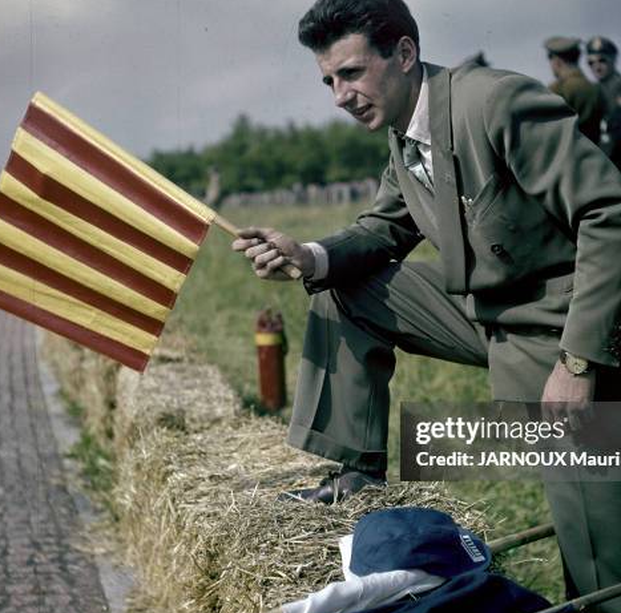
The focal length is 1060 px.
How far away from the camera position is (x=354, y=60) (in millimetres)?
3320

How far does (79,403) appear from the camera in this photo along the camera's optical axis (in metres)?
8.44

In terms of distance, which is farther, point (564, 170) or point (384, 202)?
point (384, 202)

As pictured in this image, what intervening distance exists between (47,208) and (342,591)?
6.52ft

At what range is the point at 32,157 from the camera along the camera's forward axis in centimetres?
384

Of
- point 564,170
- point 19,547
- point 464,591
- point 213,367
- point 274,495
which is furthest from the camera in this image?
point 213,367

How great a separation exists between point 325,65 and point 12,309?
1507mm

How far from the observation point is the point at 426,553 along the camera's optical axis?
2692mm

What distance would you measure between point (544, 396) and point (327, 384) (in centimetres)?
83

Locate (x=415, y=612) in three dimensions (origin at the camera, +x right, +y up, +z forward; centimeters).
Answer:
(24, -70, 242)

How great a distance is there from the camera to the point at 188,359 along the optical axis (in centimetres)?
667

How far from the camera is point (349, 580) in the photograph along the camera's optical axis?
2.60 m

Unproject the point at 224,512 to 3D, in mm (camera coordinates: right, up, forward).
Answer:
(-280, -668, 3447)

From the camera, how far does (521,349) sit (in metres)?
3.30

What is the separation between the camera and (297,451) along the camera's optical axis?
4.17 m

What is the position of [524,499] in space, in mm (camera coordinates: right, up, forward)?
(1004, -904, 4968)

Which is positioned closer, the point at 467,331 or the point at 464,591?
the point at 464,591

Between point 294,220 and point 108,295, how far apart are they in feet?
57.9

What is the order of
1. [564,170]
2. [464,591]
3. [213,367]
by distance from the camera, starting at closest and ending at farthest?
[464,591], [564,170], [213,367]

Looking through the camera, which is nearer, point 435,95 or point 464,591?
point 464,591

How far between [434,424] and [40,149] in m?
1.78

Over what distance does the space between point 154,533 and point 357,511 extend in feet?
4.14

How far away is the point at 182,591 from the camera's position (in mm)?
3825
